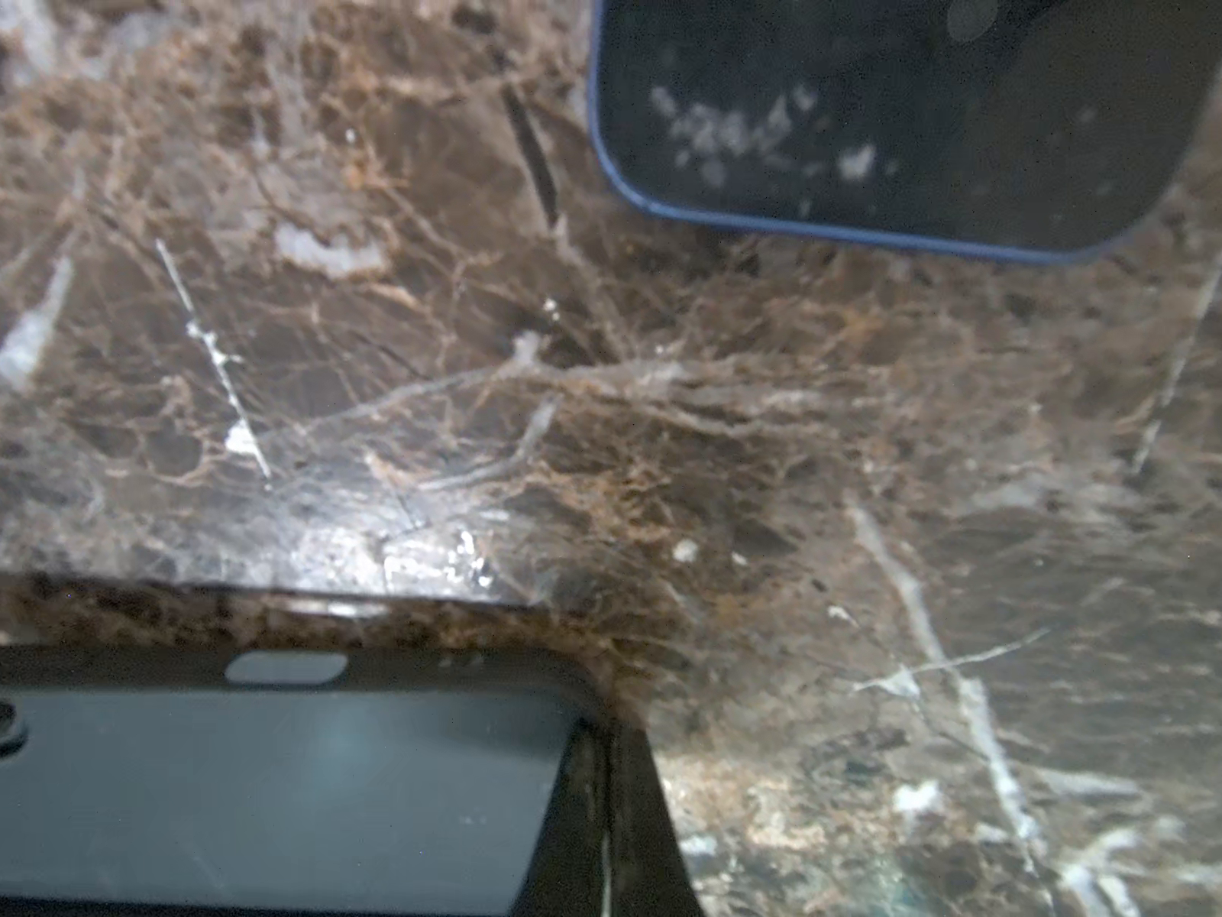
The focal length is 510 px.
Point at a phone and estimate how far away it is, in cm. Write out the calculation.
Pixel: (983, 128)
Edge pixels: (591, 131), (1191, 131)
Span in the image = 1191 − 591 = 600 px
Actual span ≈ 7.0 cm
Depth = focal length × actual span / span in the image = 510 × 7.0 / 600 = 6.0 cm
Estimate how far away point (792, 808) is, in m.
0.10
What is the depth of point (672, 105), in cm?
6.0
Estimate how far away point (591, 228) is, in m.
0.07
